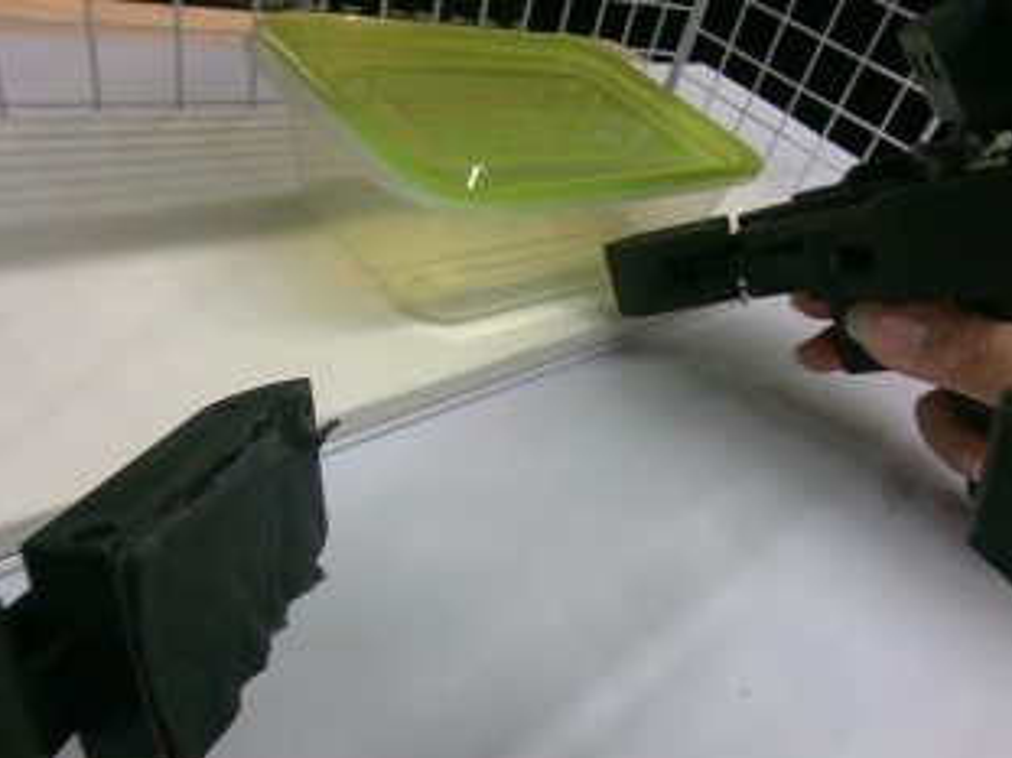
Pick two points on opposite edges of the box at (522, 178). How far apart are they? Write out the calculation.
Physical size ~ 14.0 cm
Opposite edges: (300, 161), (722, 195)
Size in pixels = sqrt((722 - 300)**2 + (195 - 161)**2) = 423 px
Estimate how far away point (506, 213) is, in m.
0.185
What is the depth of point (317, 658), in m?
0.143
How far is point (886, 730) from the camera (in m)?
0.174
